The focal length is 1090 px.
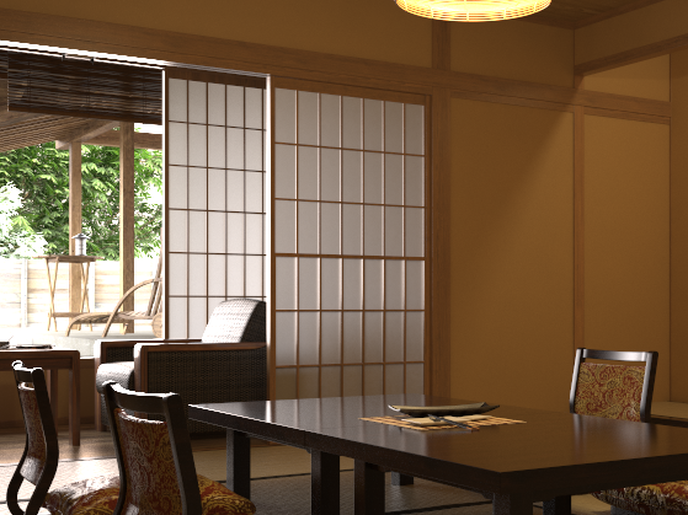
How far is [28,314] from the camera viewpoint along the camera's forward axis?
42.1 feet

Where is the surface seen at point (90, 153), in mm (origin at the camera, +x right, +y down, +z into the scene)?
(-4553, -1878, 20366)

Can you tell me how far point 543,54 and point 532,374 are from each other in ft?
6.43

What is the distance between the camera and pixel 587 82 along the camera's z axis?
22.4ft

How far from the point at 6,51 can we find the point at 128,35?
5.81 feet

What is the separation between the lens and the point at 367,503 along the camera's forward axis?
3171 mm

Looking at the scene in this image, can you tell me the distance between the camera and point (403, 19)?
620cm

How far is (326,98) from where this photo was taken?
970 cm

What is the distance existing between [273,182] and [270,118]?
33 centimetres

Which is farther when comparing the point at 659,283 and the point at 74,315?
the point at 74,315

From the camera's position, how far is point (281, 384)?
8.54 metres

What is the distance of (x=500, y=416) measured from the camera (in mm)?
3636

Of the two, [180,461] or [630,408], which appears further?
[630,408]

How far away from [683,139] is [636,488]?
402cm

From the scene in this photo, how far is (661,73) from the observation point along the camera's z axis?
7123 millimetres

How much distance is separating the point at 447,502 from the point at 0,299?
31.8 ft

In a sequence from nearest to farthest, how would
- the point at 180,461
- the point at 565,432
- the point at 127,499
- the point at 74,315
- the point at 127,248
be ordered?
the point at 180,461 < the point at 127,499 < the point at 565,432 < the point at 127,248 < the point at 74,315

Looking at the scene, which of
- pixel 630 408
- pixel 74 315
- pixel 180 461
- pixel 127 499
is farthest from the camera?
pixel 74 315

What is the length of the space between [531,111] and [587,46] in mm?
549

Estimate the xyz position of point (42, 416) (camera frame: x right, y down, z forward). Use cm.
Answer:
(-88, 47, 329)

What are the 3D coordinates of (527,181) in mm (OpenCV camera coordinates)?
(1111, -463, 6567)

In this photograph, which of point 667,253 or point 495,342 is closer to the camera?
point 495,342

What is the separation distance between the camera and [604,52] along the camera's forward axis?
6512 mm
